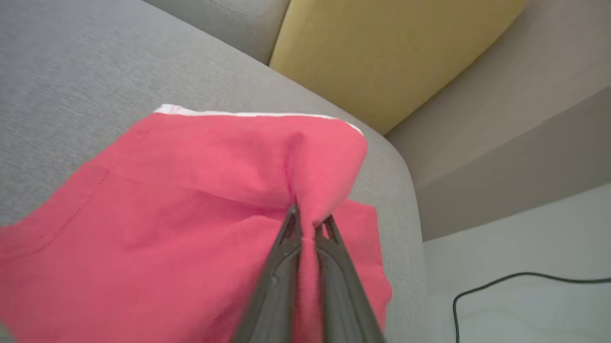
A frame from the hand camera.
1. How far do you reckon the point at [129, 241] is from the garment at pixel [191, 200]? Answer in cm. Answer in a sentence.
From the point at [129, 241] to the garment at pixel [191, 200] it is 4.5 centimetres.
2. How much distance separates the camera from the point at [473, 193]? Answer in cm. Answer in a sentence.
The range from the camera to the point at [473, 193] is 43.7 centimetres.
3. Depth estimate for the garment at pixel [191, 200], please. Answer in cm. Answer in a sentence.
Along the camera's viewing axis, the garment at pixel [191, 200] is 16.5 centimetres out.
4. Which sits in front relative to the camera, the point at [205, 152] or the point at [530, 180]? Answer in a sentence.
Of the point at [205, 152] and the point at [530, 180], the camera is closer to the point at [205, 152].
5. Give the depth of the point at [250, 99] relative to the camera. Answer in cm. Answer in a sentence.
By my estimate, the point at [250, 99] is 29.4 centimetres from the camera.
6. Which one's nearer, the point at [247, 35] or the point at [114, 176]? Answer in a sentence.
Out of the point at [247, 35] and the point at [114, 176], closest to the camera is the point at [114, 176].
7. How far back from the lens is the point at [129, 241]? Answer in cm. Answer in a sentence.
Seen from the camera, the point at [129, 241] lies at a depth of 14.8 centimetres.
